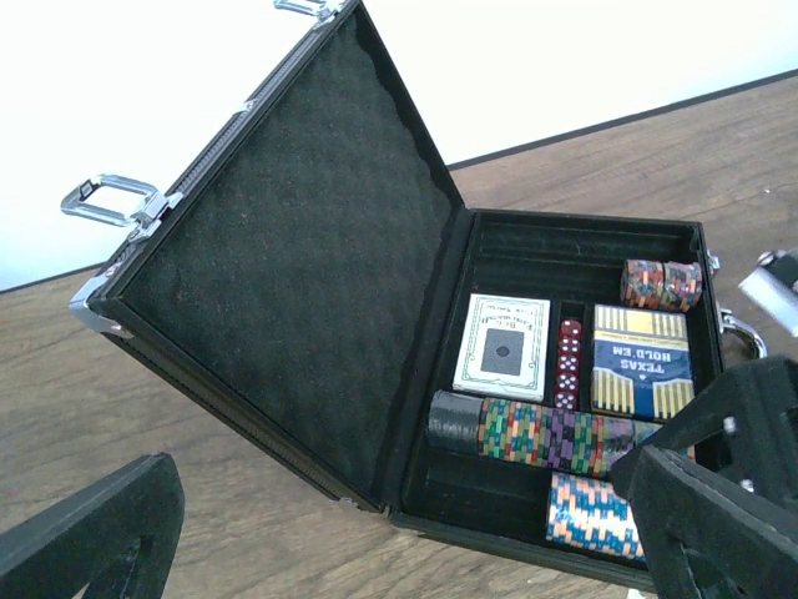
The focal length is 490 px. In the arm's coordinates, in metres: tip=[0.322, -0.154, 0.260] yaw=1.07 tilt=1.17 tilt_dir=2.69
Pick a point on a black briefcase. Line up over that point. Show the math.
Black briefcase: pixel (294, 283)
Spot straight below the gripper: below the picture
Offset right in the picture: about -0.076 m
Offset up in the picture: about 0.160 m
Picture right, in the arm's axes = (cos(yaw), sin(yaw)) = (cos(1.07), sin(1.07)) = (0.480, 0.877)
Picture up, in the arm's axes = (-sin(yaw), cos(yaw)) = (-0.877, 0.480)
Move = offset right * picture right + offset up * picture up = -0.076 * (0.480, 0.877) + 0.160 * (-0.877, 0.480) = (-0.177, 0.010) m
Goal = tip + move = (0.322, -0.154) + (-0.177, 0.010) = (0.145, -0.144) m
Length of the move = sqrt((-0.177)^2 + 0.010^2) = 0.177 m
Already lined up (within 0.02 m)? 0.177 >= 0.02, so no
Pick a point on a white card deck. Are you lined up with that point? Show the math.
White card deck: pixel (505, 336)
Spot straight below the gripper: below the picture
Offset right in the picture: about 0.052 m
Offset up in the picture: about 0.196 m
Picture right, in the arm's axes = (cos(yaw), sin(yaw)) = (cos(1.07), sin(1.07)) = (0.480, 0.877)
Picture up, in the arm's axes = (-sin(yaw), cos(yaw)) = (-0.877, 0.480)
Move = offset right * picture right + offset up * picture up = 0.052 * (0.480, 0.877) + 0.196 * (-0.877, 0.480) = (-0.147, 0.140) m
Goal = tip + move = (0.322, -0.154) + (-0.147, 0.140) = (0.175, -0.014) m
Length of the move = sqrt((-0.147)^2 + 0.140^2) = 0.203 m
Lined up (within 0.02 m)? 0.203 >= 0.02, so no
